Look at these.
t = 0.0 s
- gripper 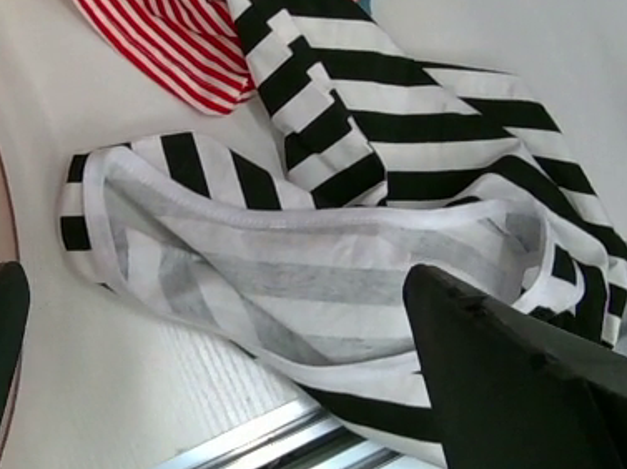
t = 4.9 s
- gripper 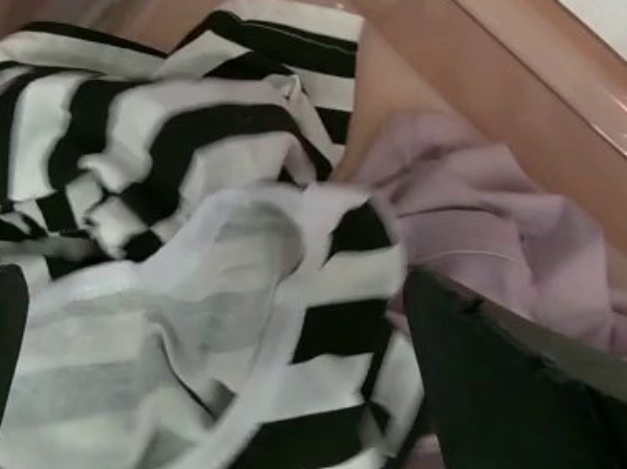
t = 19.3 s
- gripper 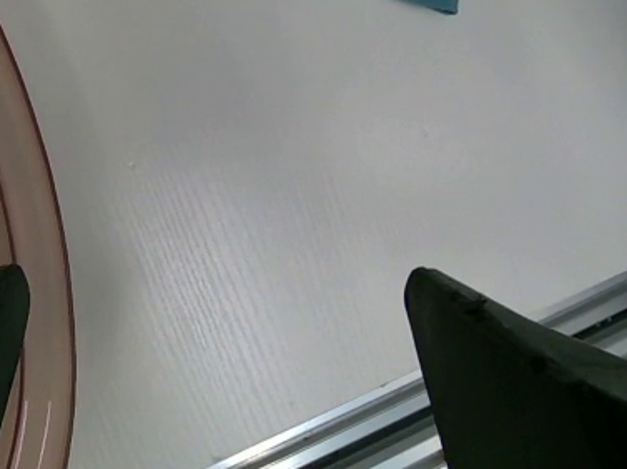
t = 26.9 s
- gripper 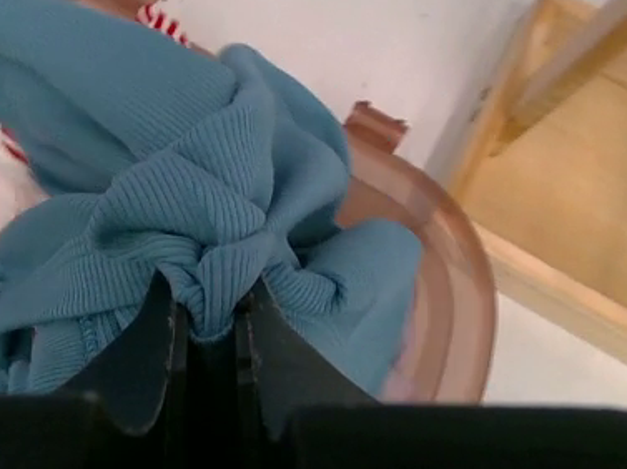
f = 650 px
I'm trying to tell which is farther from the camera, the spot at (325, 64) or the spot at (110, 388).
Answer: spot at (325, 64)
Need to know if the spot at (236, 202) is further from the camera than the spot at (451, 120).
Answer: no
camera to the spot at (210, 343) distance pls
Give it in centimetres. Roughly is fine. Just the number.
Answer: 10
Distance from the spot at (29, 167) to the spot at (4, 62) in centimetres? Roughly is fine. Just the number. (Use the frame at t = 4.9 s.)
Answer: 7
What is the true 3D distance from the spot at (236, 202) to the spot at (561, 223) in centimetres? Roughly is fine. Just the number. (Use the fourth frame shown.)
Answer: 45
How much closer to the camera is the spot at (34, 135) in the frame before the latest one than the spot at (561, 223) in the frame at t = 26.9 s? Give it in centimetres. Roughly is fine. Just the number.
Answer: 33
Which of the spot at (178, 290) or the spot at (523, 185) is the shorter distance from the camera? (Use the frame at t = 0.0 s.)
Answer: spot at (178, 290)
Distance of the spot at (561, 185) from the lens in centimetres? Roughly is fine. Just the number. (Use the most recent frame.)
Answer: 55
